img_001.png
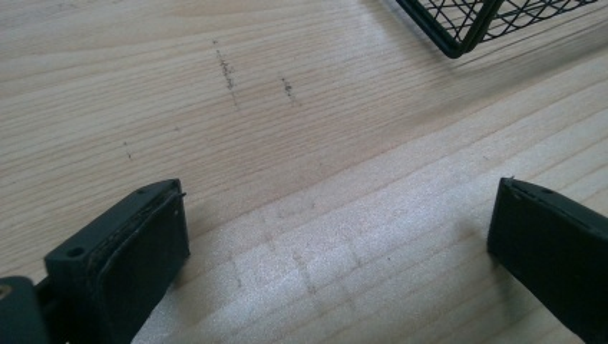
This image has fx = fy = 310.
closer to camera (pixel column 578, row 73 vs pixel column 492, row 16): pixel column 492, row 16
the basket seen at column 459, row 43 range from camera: 12.0 cm
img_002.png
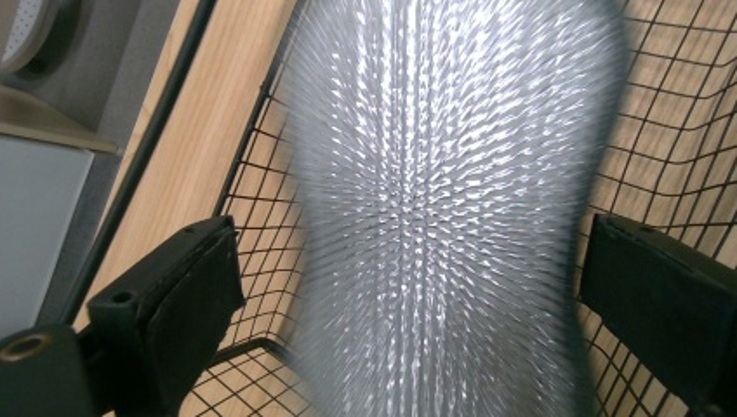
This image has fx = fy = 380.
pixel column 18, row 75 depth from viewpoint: 143.3 cm
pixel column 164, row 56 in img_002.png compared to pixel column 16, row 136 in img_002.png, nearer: pixel column 164, row 56 in img_002.png
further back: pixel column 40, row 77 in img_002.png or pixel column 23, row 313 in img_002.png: pixel column 40, row 77 in img_002.png
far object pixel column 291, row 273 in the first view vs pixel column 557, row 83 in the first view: pixel column 557, row 83 in the first view
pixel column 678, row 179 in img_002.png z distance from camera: 14.9 cm
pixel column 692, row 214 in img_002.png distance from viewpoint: 14.7 cm
